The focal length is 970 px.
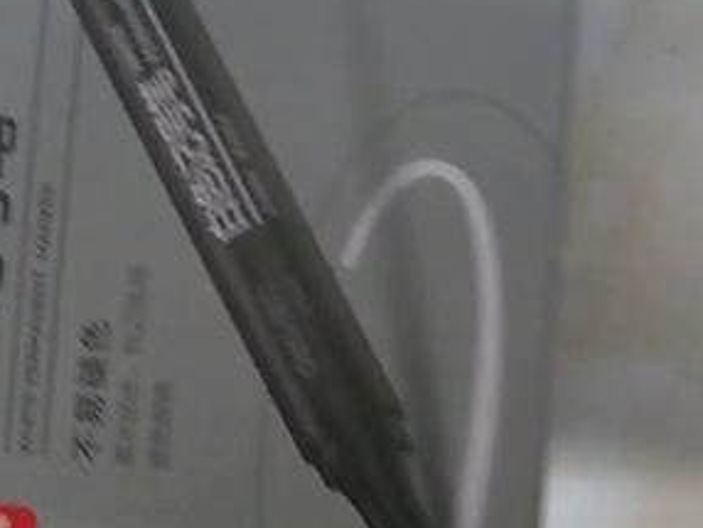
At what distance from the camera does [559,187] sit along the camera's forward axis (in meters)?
0.121

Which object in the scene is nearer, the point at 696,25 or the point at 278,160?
the point at 278,160

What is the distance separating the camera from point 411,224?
120mm

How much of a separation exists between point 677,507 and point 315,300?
69 millimetres

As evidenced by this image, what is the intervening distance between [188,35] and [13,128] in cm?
2.6

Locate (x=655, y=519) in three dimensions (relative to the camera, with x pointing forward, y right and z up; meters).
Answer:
(0.148, 0.046, -0.039)

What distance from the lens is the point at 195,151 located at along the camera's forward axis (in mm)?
122

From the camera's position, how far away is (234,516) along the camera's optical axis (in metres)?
0.116

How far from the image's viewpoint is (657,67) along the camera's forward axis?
6.14 inches

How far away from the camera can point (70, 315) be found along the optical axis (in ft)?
0.395

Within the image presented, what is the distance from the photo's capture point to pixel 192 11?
0.124 meters

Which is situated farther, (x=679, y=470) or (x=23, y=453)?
(x=679, y=470)

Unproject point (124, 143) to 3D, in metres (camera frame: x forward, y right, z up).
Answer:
(0.123, -0.029, 0.015)

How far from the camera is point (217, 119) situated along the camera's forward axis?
0.122m

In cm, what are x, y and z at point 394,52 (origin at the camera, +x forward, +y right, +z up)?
(12.2, 0.5, 2.6)

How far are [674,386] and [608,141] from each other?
3.9cm

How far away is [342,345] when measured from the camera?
0.118 meters

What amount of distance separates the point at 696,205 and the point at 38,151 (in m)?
0.097

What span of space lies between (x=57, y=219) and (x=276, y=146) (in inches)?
1.16

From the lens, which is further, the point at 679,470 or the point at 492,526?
the point at 679,470
